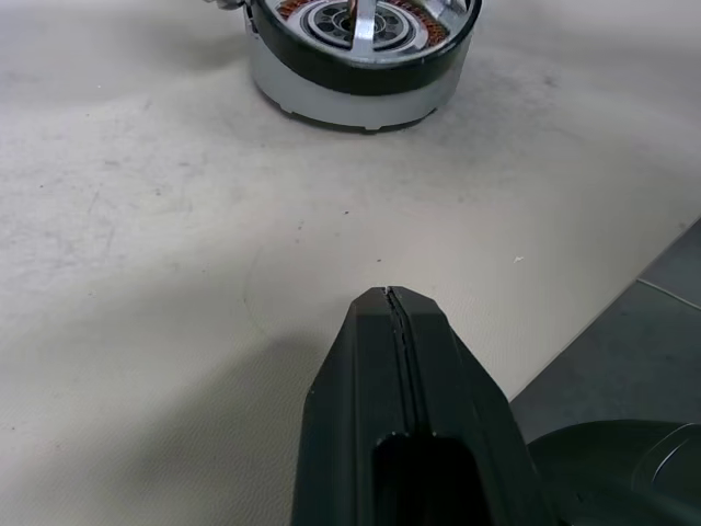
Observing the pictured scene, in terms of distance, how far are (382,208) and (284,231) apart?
35 millimetres

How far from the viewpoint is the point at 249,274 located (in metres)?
0.128

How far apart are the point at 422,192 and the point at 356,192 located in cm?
2.4

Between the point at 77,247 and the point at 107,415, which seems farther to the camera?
the point at 77,247

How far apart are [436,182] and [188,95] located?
4.28 inches

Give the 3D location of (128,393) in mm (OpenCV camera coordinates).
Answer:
(-54, 31, 105)

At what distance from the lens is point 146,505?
0.091 metres

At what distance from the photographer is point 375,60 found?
0.151 m

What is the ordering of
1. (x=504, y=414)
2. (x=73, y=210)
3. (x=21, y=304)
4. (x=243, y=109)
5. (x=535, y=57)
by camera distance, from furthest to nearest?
(x=535, y=57) → (x=243, y=109) → (x=73, y=210) → (x=21, y=304) → (x=504, y=414)

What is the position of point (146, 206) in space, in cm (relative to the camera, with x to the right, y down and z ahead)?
(-6.7, -1.9, 14.2)

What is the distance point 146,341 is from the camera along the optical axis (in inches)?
4.46

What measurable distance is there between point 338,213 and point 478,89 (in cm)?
10.4

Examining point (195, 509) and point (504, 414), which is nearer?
point (504, 414)

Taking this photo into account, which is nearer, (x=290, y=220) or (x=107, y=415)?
(x=107, y=415)

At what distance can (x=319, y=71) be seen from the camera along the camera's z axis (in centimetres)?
15.3

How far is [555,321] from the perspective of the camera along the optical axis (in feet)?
0.415

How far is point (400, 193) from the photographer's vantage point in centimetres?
15.5

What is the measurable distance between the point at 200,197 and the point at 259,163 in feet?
0.084

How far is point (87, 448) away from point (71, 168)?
3.96 inches

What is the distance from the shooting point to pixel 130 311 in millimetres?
119

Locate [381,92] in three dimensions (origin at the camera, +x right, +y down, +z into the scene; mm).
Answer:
(12, -63, 158)

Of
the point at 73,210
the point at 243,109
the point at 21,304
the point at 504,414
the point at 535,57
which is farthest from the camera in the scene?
the point at 535,57

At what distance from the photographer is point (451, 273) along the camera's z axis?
13.4 centimetres
